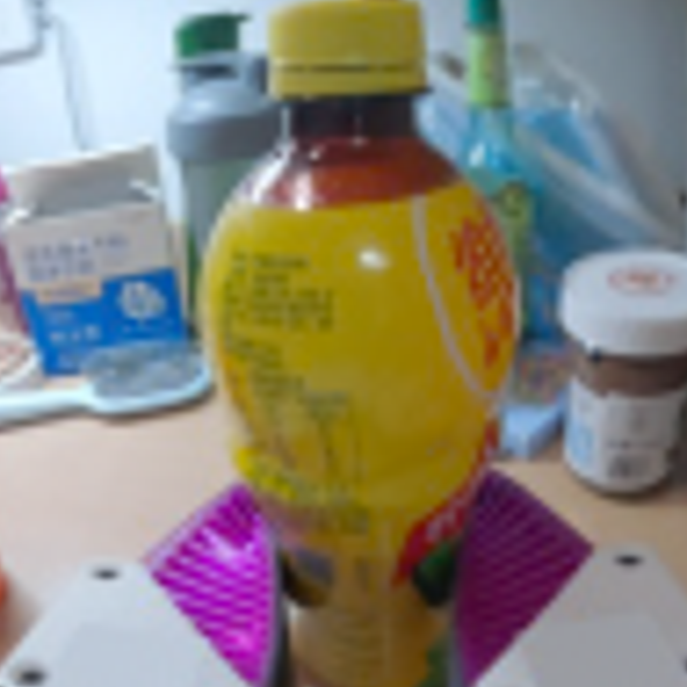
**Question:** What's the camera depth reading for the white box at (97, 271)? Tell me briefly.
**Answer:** 43.5 centimeters or so.

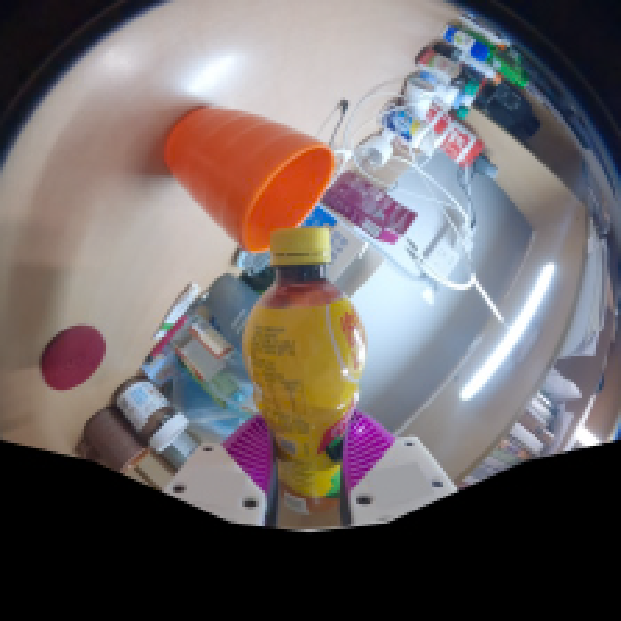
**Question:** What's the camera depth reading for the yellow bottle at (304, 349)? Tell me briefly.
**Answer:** 7.9 centimeters or so.

